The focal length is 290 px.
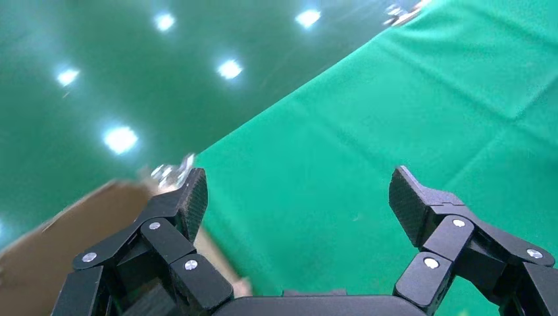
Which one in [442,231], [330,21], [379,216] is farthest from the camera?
[330,21]

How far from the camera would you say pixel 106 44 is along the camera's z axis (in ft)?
1.987

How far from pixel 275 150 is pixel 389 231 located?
0.227 meters

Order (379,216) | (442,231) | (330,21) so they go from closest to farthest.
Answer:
(442,231) → (379,216) → (330,21)

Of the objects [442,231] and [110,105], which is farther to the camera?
[110,105]

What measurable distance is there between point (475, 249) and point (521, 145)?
54.1cm

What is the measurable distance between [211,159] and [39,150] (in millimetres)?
304

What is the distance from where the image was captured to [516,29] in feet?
2.061

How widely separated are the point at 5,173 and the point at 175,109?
0.969 ft

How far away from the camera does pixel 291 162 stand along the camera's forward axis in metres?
0.491

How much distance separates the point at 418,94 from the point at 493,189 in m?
0.213

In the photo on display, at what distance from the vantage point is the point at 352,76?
57.2 centimetres

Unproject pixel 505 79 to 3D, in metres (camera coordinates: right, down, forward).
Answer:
(0.452, -0.165, 0.567)

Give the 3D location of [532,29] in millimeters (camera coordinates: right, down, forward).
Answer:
(557, -292, 628)

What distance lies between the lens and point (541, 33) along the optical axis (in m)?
0.621

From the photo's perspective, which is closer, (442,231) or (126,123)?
(442,231)

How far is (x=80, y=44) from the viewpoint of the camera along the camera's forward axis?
0.605 meters

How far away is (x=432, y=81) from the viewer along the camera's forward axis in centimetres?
56.5

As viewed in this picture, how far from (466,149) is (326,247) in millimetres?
305

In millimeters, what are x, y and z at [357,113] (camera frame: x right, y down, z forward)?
(145, -89, 533)

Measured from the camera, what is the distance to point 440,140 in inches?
19.95

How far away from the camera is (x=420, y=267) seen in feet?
0.270
